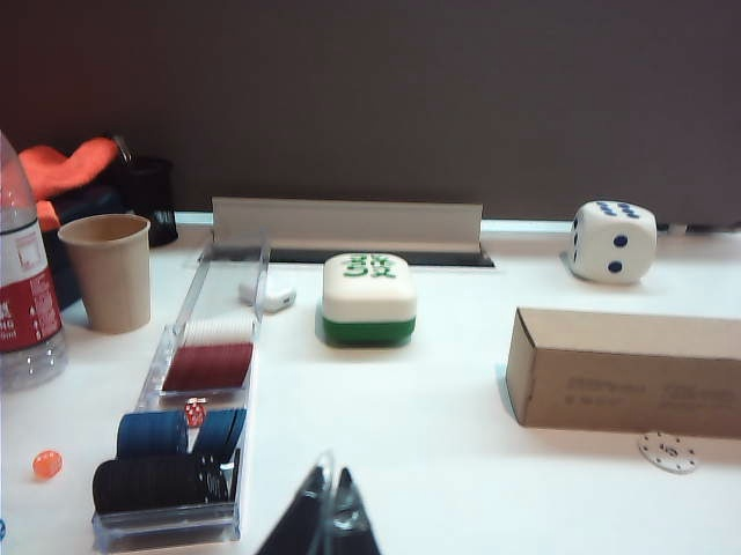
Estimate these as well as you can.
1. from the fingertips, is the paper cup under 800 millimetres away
Yes
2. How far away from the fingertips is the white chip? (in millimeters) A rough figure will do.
357
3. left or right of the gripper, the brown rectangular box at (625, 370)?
right
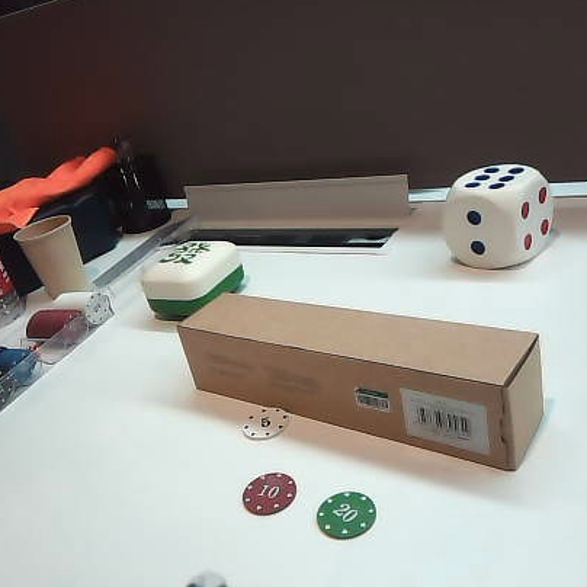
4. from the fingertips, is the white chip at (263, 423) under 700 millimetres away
Yes
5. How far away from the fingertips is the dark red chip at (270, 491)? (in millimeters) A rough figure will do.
376
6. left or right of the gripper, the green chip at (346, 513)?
right
